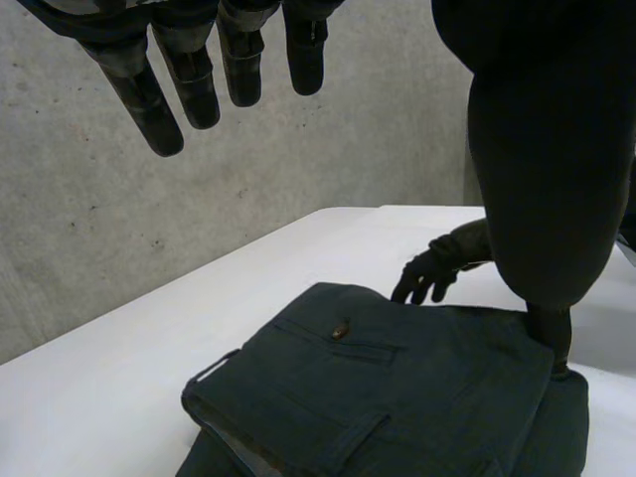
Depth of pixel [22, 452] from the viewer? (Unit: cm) 35.2 cm
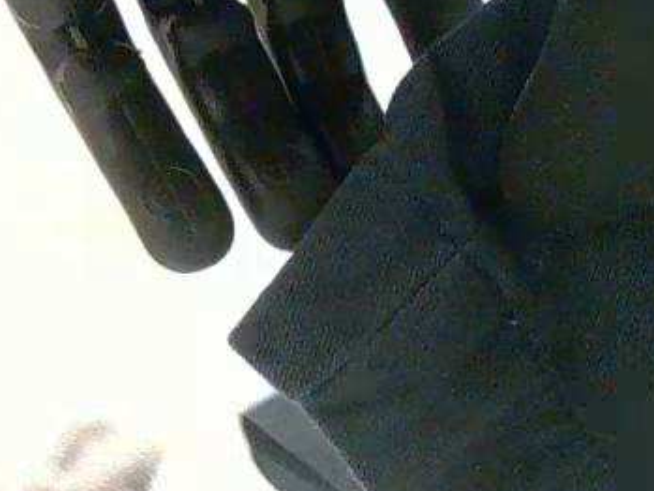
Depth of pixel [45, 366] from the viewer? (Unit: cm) 63.0 cm
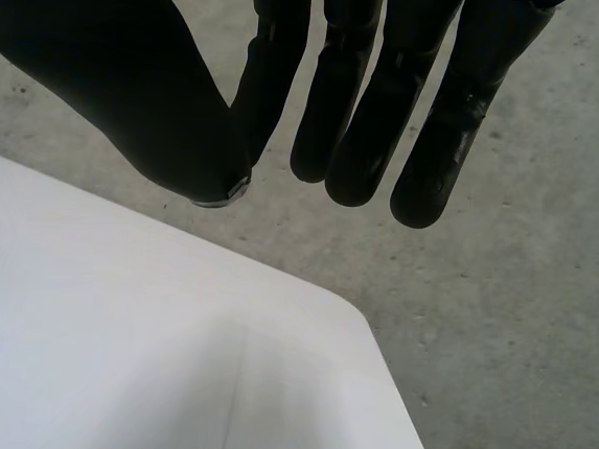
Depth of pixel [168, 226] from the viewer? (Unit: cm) 46.8 cm
